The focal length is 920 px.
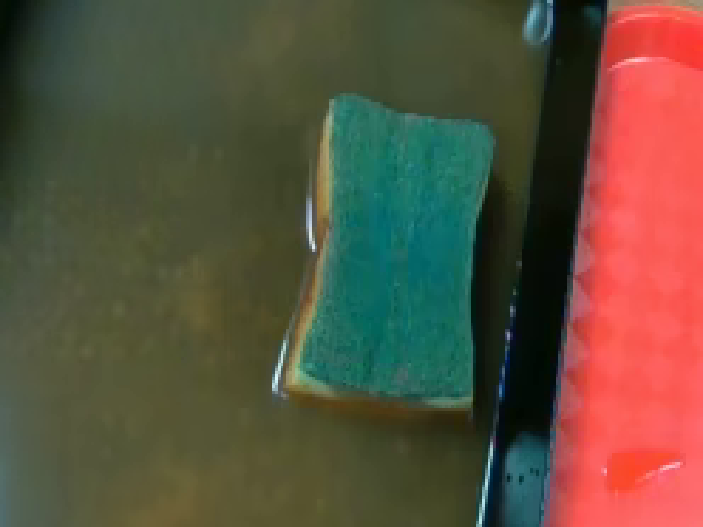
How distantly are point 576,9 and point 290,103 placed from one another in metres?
0.106

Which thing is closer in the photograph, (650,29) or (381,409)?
(381,409)

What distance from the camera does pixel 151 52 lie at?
1.050ft

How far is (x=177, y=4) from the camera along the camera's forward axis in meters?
0.327

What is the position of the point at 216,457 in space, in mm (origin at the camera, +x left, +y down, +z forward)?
(38, 57, 279)

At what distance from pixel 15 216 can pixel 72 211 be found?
0.015m

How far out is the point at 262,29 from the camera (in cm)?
32.9

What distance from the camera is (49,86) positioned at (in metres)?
0.311

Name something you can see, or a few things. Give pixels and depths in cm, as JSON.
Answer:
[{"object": "sponge", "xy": [395, 253], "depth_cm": 27.9}]

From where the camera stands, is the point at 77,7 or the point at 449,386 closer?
the point at 449,386

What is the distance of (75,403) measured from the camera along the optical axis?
27.9 centimetres

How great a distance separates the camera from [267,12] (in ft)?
1.085

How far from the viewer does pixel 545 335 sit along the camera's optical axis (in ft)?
0.922

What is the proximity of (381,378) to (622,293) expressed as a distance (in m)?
0.100

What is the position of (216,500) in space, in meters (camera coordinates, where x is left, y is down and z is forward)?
(0.037, 0.068, 0.274)

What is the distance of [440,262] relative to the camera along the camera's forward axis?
0.919 ft

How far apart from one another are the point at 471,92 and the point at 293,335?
11.0 cm
